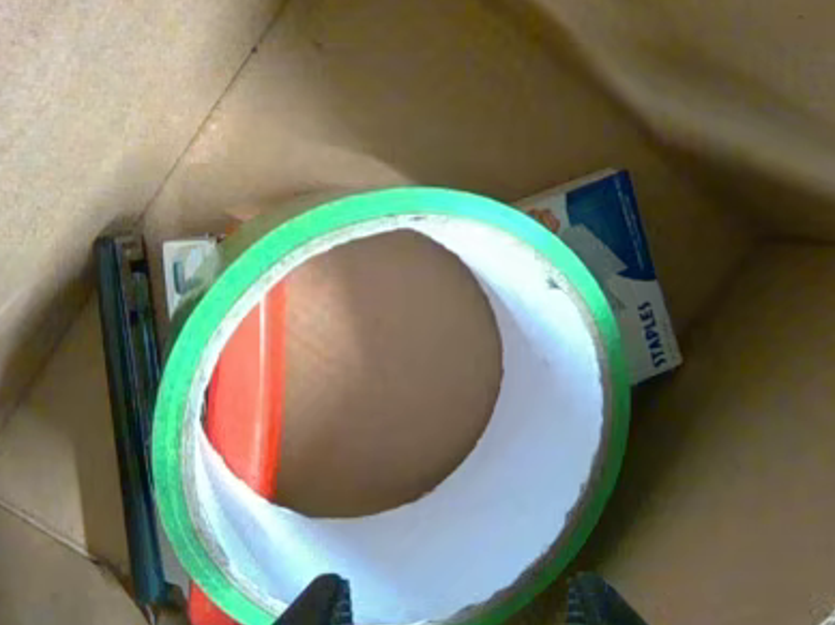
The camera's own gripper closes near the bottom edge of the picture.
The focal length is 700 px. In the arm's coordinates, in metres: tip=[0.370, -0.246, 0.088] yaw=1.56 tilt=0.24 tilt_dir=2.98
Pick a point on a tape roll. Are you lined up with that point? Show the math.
Tape roll: at (449, 557)
Where the gripper would land: (451, 413)
Error right in the picture ≈ -0.001 m
Error up in the picture ≈ -0.024 m
Picture right, in the arm's axes = (cos(yaw), sin(yaw)) = (cos(1.56), sin(1.56)) = (0.011, 1.000)
Picture up, in the arm's axes = (-sin(yaw), cos(yaw)) = (-1.000, 0.011)
Move = error right × picture right + error up × picture up = -0.001 × (0.011, 1.000) + (-0.024) × (-1.000, 0.011) = (0.024, -0.001) m
New position = tip + move = (0.370, -0.246) + (0.024, -0.001) = (0.394, -0.247) m
Distance to move = √(0.024² + (-0.001)²) = 0.024 m
Lined up (within 0.02 m)? 0.024 ≥ 0.02, so no
